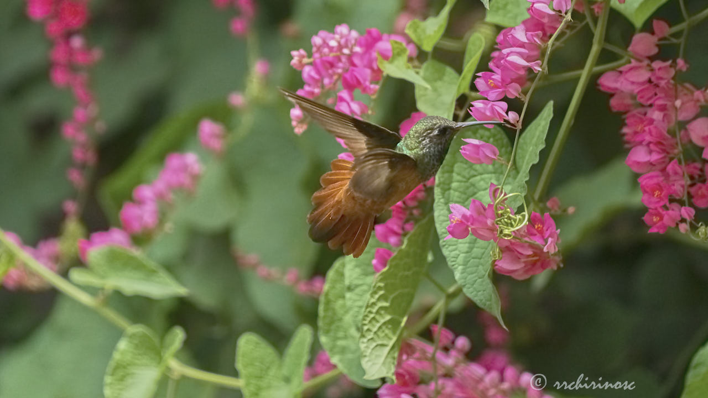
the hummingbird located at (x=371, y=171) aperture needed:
5.6 centimeters
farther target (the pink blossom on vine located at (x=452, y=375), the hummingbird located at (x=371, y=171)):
the pink blossom on vine
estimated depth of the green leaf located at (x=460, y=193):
40.9 centimeters
